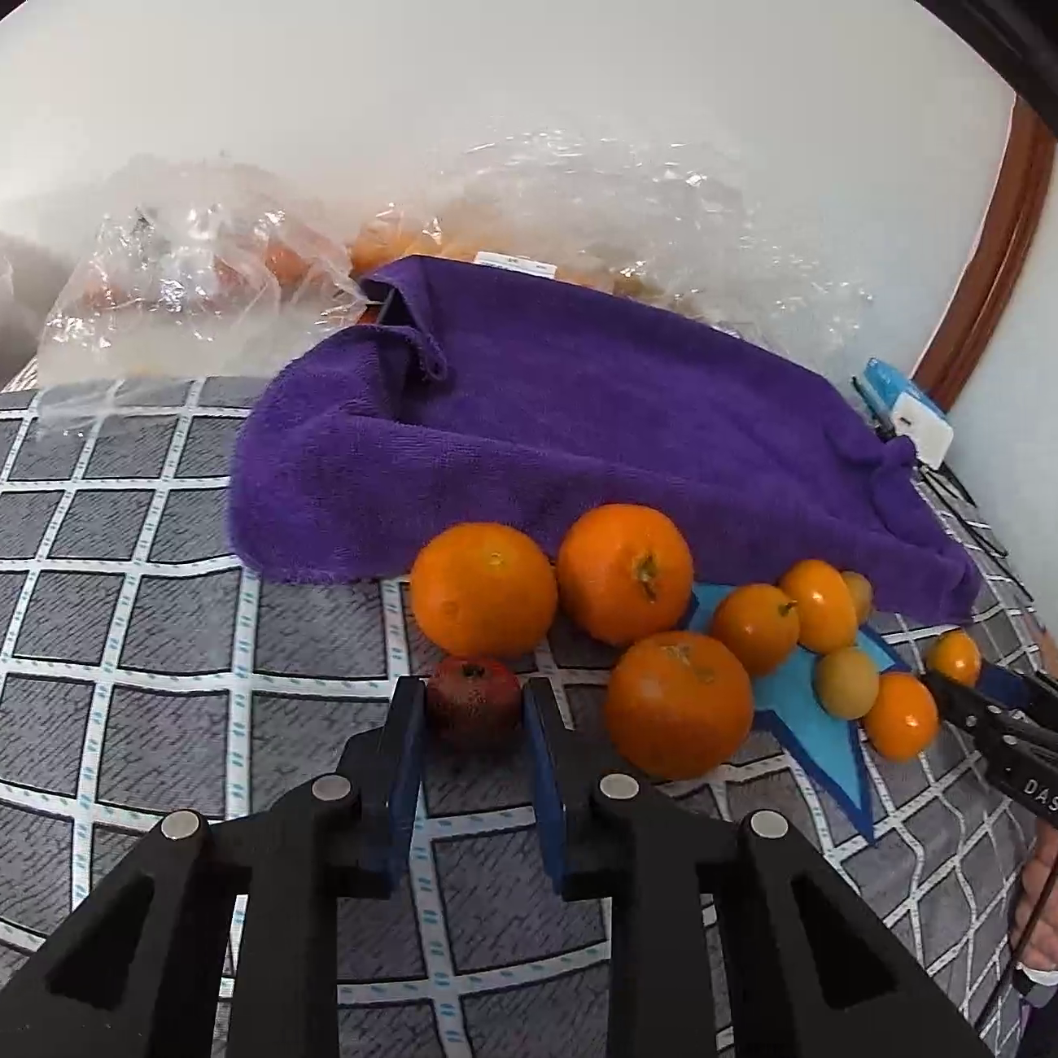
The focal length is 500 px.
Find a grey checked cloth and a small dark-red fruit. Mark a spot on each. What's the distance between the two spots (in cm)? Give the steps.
Grey checked cloth: pixel (74, 636), depth ≈ 11.4 cm
Small dark-red fruit: pixel (474, 702), depth ≈ 11.3 cm
Difference across the image ≈ 12.0 cm
Depth difference = 11.4 − 11.3 = 0.1 cm
Total distance = √(difference across the image² + depth difference²) = √(12.0² + 0.1²) = 12.0 cm
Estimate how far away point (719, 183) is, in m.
0.320
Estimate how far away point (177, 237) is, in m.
0.202
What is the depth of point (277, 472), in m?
0.130
